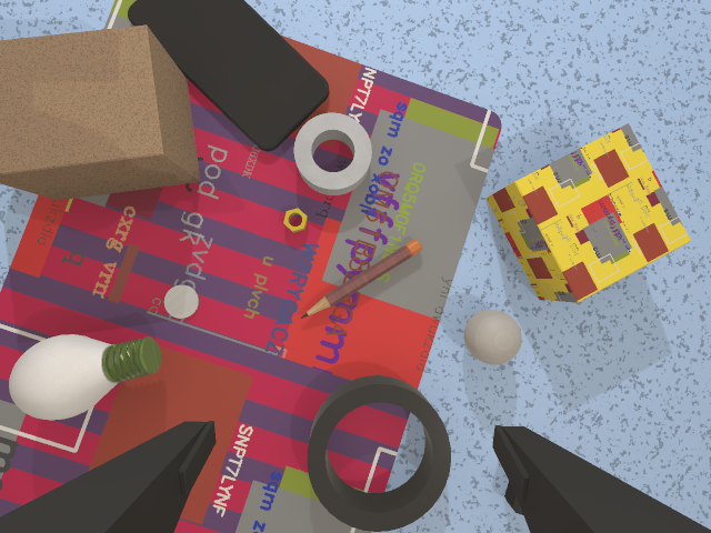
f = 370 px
Less than 40 cm between the lens and the coin @ (181, 301)? Answer yes or no. Answer: yes
What distance is the ball @ (492, 337) from the camera at, in cm? Reply in plain English. Answer: The depth is 25.3 cm.
Roughly how far is the box @ (589, 219) from the pencil @ (367, 277) in the actual scene, in cm? Reply in plain English. Answer: Looks like 15.7 cm.
I'm checking: the nut @ (290, 214) further than 14 cm from the camera? Answer yes or no. Answer: yes
